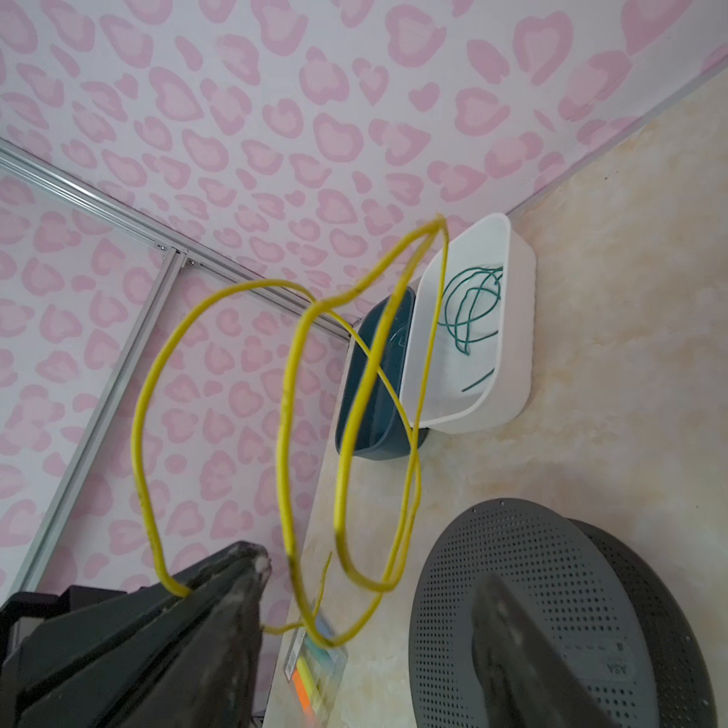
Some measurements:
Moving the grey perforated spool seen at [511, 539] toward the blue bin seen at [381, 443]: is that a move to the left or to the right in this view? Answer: Left.
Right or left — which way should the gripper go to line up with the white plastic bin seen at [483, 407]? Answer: Right.
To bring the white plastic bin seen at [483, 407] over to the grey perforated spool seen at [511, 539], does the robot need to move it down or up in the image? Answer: Down.
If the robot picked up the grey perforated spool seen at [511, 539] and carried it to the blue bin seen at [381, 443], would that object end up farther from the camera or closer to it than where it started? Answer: Farther.
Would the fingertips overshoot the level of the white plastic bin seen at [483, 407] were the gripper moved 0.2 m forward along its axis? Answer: No.
